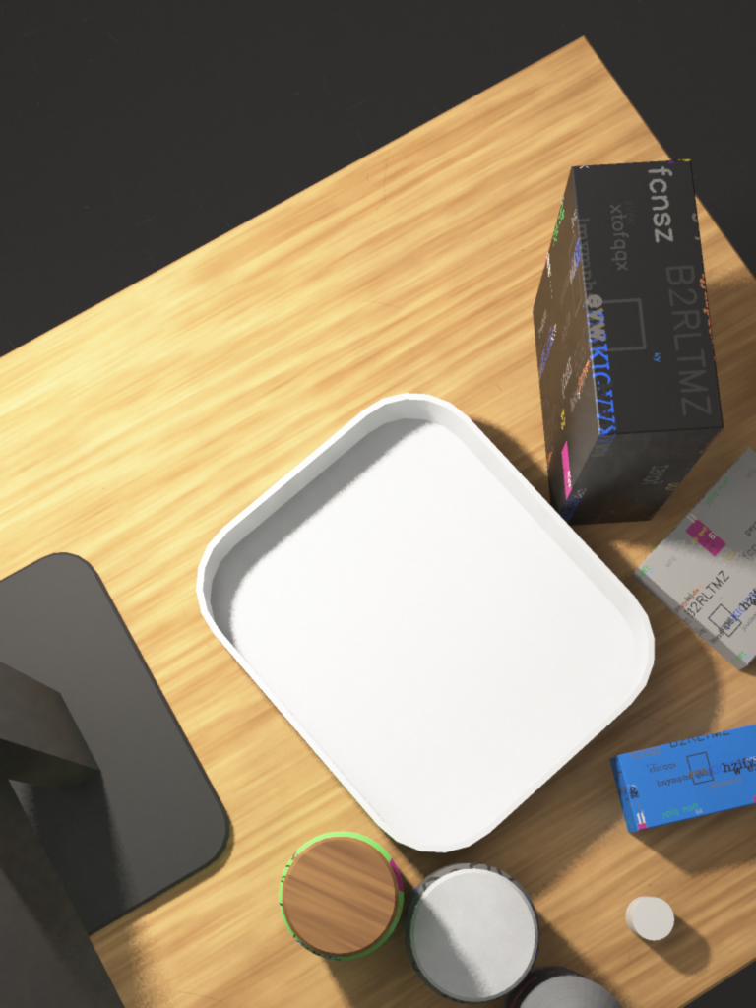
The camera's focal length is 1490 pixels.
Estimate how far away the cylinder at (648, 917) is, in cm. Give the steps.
Real size: about 2.7 cm
Endpoints: (626, 917), (673, 917)
Size in the image = 673 - 626 = 47 px
Distance from the camera = focal length * real size / size in the image = 1490 * 2.7 / 47 = 85.6 cm
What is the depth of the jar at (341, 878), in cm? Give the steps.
Real size: about 6.3 cm
Endpoints: (341, 832), (341, 959)
Size in the image = 959 - 832 = 127 px
Distance from the camera = focal length * real size / size in the image = 1490 * 6.3 / 127 = 73.9 cm
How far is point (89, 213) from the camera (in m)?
2.006
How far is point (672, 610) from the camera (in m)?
0.939
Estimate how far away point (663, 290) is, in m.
0.768
